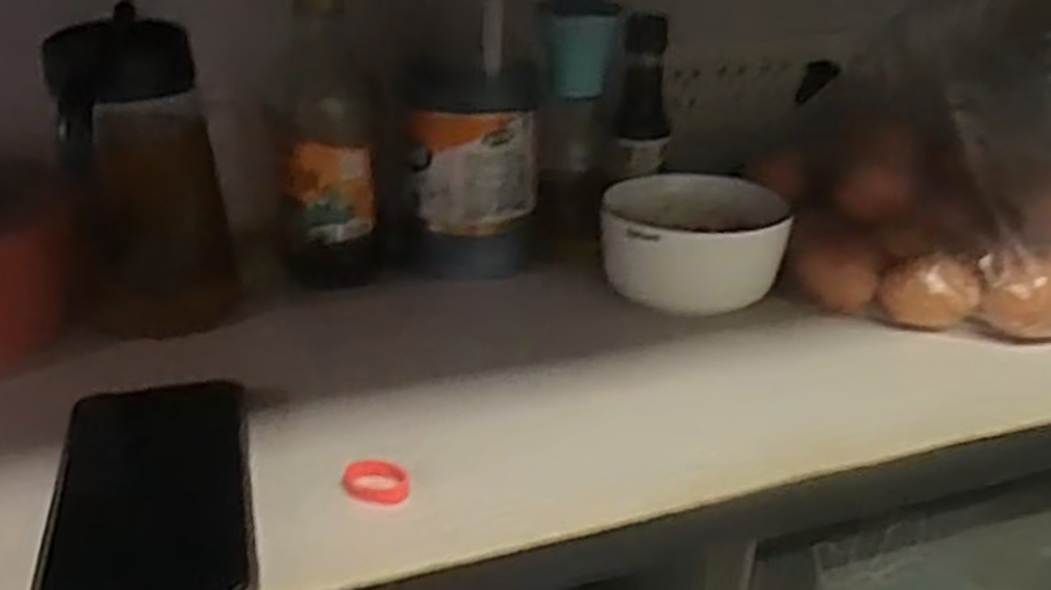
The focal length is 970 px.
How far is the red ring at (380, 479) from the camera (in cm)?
41.4
